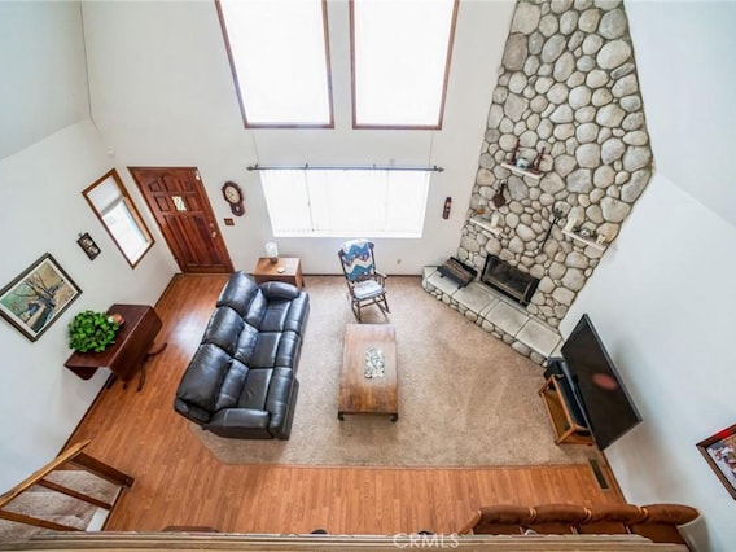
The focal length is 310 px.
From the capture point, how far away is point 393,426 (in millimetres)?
3835

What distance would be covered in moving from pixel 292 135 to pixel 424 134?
1785 mm

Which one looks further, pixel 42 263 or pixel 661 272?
pixel 42 263

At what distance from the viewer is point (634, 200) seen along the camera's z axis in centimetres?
306

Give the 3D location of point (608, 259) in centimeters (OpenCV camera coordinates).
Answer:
(277, -19, 346)

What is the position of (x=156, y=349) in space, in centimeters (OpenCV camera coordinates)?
(-324, 112, 478)

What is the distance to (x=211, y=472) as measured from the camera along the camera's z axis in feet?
11.6

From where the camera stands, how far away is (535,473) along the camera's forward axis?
3.43 m

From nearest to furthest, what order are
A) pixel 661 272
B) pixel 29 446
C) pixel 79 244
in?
pixel 661 272 → pixel 29 446 → pixel 79 244

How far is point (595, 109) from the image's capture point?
3078 mm

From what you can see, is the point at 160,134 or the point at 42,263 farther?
the point at 160,134

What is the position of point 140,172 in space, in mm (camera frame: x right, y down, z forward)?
(-3433, -1564, 4717)

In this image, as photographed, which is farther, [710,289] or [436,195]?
[436,195]

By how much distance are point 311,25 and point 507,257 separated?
3.92 metres

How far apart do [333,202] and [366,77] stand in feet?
5.98

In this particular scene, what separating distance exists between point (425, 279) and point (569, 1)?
382cm

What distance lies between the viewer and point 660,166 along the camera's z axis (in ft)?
9.01

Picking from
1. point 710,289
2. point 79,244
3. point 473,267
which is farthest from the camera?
point 473,267

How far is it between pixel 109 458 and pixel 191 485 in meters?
1.14

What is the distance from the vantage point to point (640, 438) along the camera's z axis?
118 inches

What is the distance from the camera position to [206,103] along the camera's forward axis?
13.0 ft

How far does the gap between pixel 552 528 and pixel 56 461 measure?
13.2 ft

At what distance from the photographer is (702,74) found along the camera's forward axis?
6.32ft
